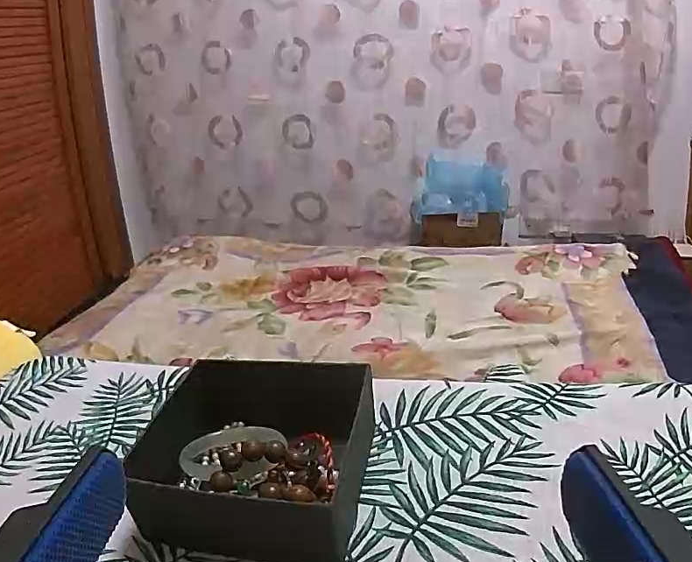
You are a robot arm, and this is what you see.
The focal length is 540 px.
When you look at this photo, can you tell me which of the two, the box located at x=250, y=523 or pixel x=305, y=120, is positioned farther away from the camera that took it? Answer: Pixel x=305, y=120
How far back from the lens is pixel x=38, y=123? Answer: Roughly 1.15 metres
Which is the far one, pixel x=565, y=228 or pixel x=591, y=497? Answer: Pixel x=565, y=228
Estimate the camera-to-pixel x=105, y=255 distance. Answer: Roughly 1.47 metres
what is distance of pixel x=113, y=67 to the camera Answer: Roughly 2.12 metres
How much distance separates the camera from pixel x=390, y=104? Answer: Roughly 2.06 metres
